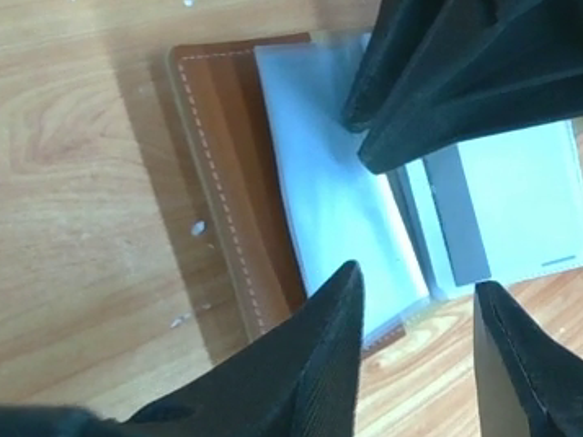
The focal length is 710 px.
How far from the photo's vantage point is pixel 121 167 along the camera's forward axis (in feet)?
0.654

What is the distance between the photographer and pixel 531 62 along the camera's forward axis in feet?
0.599

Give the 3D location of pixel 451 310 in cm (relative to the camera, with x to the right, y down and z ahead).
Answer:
(6.0, 3.5, 25.9)

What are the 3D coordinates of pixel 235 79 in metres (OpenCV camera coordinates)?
(-0.015, -0.042, 0.216)

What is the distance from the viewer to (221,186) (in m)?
0.211

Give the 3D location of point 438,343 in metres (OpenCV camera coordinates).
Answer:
(0.054, 0.046, 0.254)

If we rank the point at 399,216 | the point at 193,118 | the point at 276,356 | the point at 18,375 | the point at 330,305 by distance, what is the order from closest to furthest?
the point at 276,356 → the point at 330,305 → the point at 18,375 → the point at 193,118 → the point at 399,216

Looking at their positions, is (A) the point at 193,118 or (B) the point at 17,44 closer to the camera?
(B) the point at 17,44

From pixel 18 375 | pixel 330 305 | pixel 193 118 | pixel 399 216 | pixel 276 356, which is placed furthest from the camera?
pixel 399 216

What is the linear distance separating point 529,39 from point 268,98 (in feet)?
0.259

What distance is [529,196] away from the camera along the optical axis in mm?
241

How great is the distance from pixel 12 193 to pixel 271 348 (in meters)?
0.108

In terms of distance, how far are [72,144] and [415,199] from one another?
106 millimetres

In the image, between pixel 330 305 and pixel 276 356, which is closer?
pixel 276 356

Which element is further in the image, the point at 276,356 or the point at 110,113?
the point at 110,113

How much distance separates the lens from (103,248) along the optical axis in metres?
0.195

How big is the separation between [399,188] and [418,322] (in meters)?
0.049

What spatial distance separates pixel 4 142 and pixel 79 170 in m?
0.018

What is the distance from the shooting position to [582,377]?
8.6 cm

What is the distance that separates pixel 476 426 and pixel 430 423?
0.079ft

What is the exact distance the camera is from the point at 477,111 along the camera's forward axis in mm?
201

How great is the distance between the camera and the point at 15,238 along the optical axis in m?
0.185

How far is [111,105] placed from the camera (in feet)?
0.654
